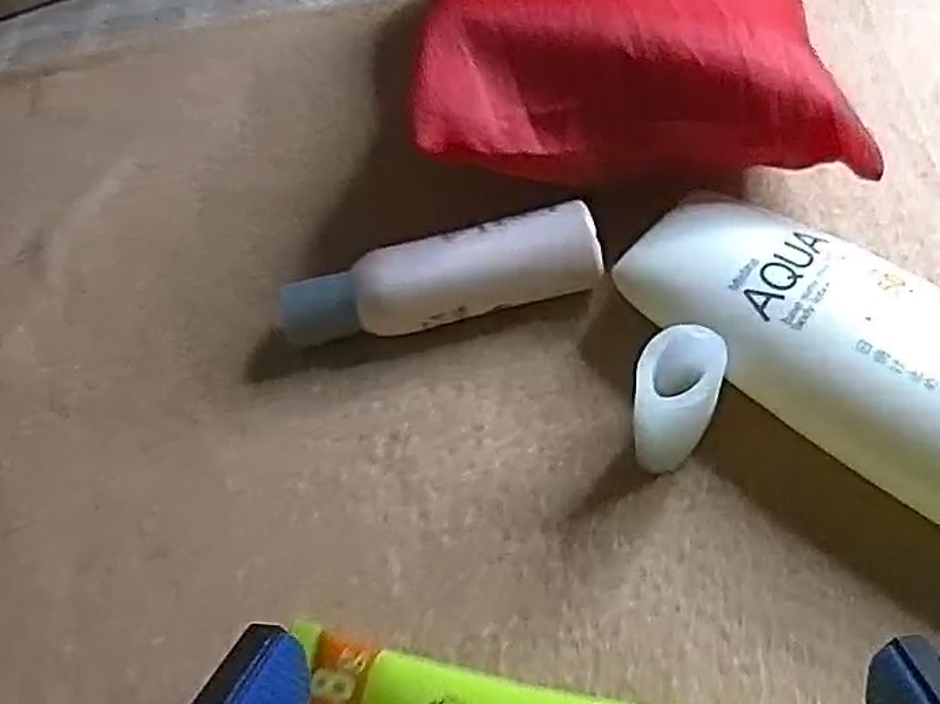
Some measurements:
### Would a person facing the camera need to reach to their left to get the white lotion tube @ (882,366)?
yes

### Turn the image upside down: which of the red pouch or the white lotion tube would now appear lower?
the red pouch

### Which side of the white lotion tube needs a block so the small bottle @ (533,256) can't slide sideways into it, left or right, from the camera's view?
left

